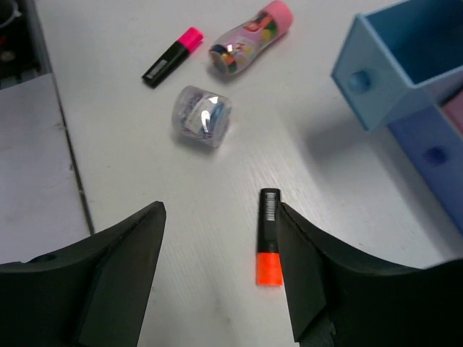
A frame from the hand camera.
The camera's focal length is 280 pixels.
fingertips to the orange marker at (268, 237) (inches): 7
